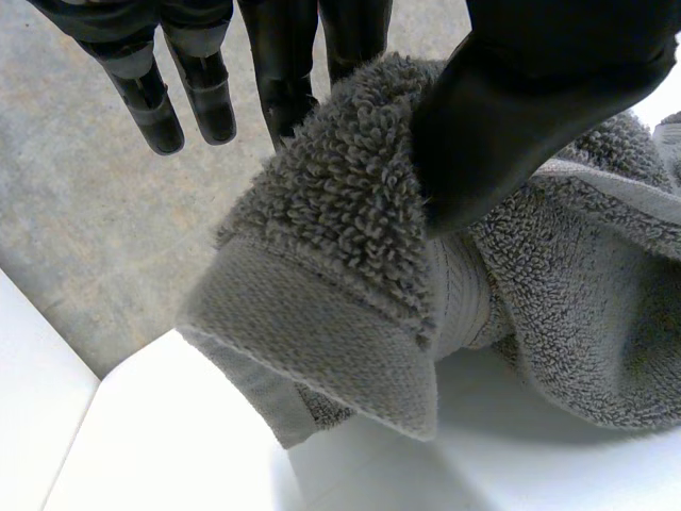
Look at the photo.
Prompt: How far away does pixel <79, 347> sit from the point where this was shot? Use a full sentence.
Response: From where the picture was taken, pixel <79, 347> is about 67.2 cm away.

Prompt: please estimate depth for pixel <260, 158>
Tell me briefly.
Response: Pixel <260, 158> has a depth from the camera of 71.9 cm.

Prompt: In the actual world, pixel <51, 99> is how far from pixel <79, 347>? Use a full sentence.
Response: The segment joining pixel <51, 99> and pixel <79, 347> has a length of 38.3 cm.

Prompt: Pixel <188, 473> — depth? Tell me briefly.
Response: The depth at pixel <188, 473> is 34.1 cm.

